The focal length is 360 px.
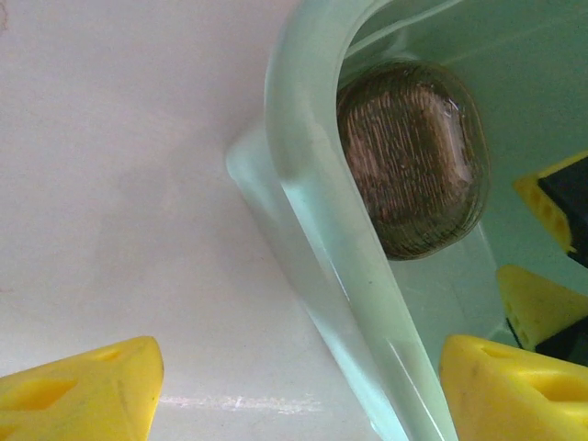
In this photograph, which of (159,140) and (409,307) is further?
(409,307)

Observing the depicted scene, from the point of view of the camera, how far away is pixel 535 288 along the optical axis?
245mm

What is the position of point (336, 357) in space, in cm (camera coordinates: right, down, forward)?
(3.7, 12.0, 31.5)

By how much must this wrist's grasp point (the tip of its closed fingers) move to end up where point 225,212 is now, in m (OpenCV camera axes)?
(-0.053, -0.040, 0.176)

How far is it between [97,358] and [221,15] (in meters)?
0.25

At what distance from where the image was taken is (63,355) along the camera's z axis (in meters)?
0.24

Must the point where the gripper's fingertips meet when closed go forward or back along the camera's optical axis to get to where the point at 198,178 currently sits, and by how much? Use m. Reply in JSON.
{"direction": "forward", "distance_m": 0.166}

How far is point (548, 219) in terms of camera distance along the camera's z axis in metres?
0.18

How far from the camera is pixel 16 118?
0.22m

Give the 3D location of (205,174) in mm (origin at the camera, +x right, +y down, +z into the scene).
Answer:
(-64, -33, 261)

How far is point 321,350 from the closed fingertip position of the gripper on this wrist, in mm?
233

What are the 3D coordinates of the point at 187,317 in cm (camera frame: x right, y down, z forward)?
(-7.9, 7.2, 26.5)

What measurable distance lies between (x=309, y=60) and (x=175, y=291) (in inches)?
8.65

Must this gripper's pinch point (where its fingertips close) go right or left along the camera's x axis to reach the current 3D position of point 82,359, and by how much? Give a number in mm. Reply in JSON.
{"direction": "left", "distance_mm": 48}

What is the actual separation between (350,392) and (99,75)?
32.1 cm

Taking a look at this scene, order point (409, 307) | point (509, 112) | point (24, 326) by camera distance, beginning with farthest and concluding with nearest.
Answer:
1. point (409, 307)
2. point (509, 112)
3. point (24, 326)

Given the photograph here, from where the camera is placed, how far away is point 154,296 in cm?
25.5

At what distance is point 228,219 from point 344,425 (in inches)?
8.64

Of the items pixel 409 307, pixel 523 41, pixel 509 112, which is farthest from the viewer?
pixel 409 307

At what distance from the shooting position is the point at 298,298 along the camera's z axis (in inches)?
11.76

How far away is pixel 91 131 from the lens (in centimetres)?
23.1

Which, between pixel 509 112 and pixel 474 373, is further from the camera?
pixel 509 112

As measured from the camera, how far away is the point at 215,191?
265mm

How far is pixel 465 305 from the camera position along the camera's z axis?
0.37m

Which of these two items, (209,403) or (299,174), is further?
(209,403)

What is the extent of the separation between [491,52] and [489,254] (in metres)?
0.20

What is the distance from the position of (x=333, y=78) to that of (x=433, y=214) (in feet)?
0.76
